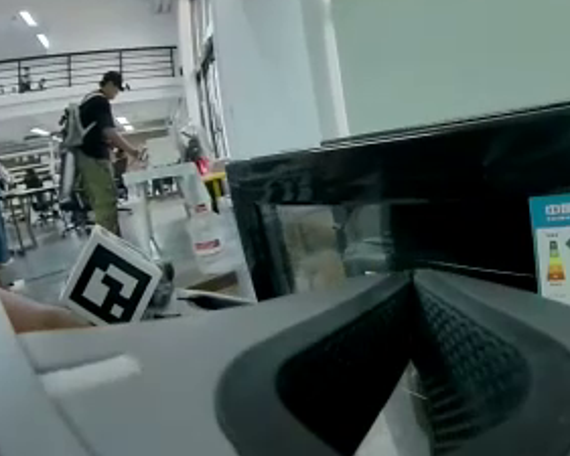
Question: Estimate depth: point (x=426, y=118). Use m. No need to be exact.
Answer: approx. 1.25 meters

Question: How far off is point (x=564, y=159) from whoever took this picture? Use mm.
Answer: approx. 127 millimeters

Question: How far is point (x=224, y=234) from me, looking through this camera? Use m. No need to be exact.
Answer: approx. 2.76 meters

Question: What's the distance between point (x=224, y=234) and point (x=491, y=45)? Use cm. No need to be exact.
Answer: approx. 241 centimeters

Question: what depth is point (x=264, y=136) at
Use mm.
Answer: approx. 2599 millimeters

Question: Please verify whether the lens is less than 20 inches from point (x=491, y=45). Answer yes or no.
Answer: no

